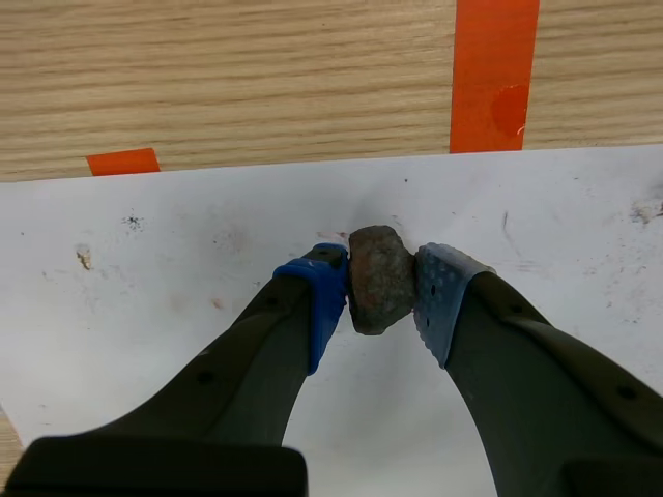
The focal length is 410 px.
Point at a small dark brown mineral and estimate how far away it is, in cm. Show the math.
Position in the image: (383, 297)
Opposite edges: (350, 280), (413, 280)
Size in pixels = 413 − 350 = 63 px
Actual size ≈ 2.1 cm
Depth = focal length × actual size ÷ size in pixels = 410 × 2.1 ÷ 63 = 13.7 cm
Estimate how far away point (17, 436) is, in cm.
16.1
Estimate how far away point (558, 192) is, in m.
0.12
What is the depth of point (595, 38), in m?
0.11
